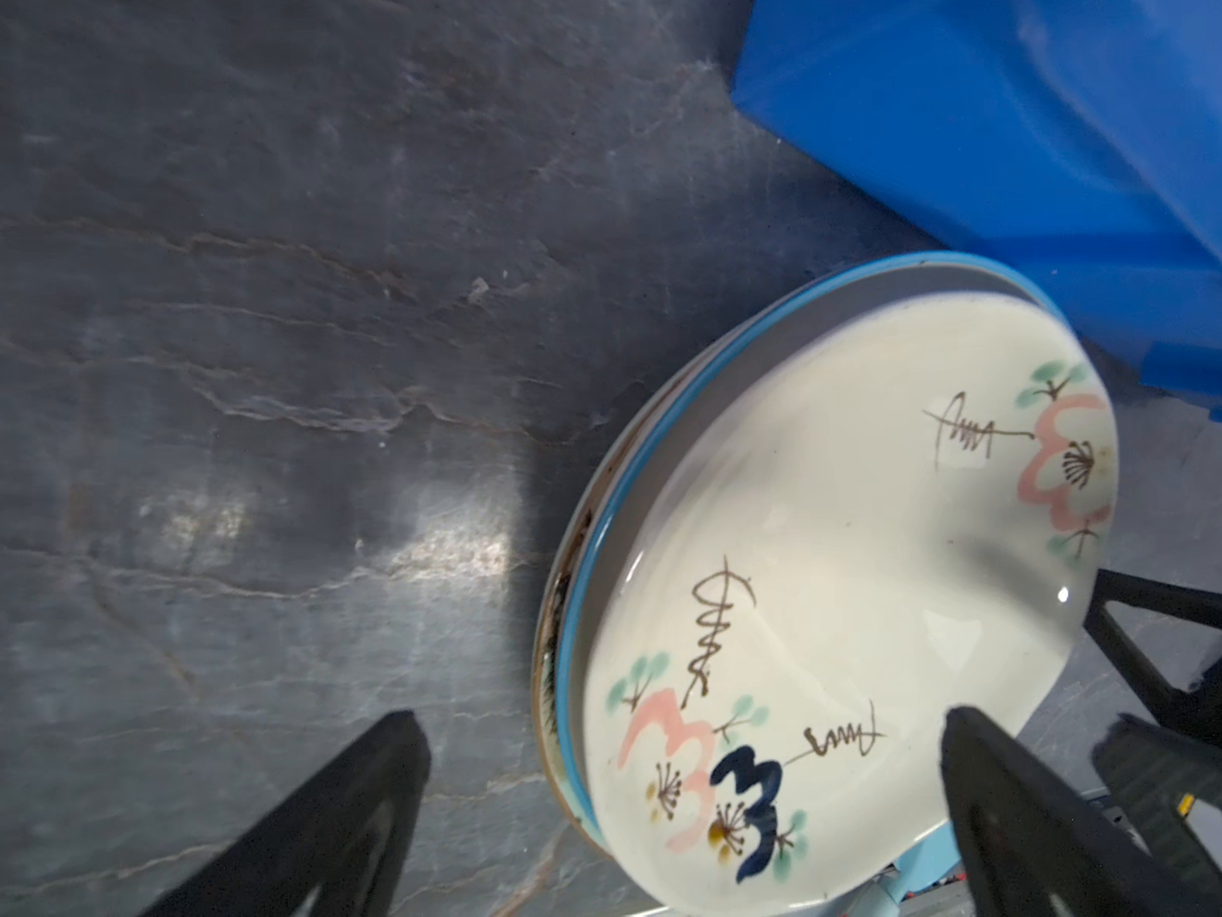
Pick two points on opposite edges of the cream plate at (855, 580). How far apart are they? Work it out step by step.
Real span ~ 18.8 cm
Opposite edges: (625, 868), (1065, 328)
Apparent span = sqrt((1065 - 625)**2 + (868 - 328)**2) = 697 px
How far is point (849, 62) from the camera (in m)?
0.097
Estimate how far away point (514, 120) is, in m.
0.119
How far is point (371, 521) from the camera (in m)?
0.127
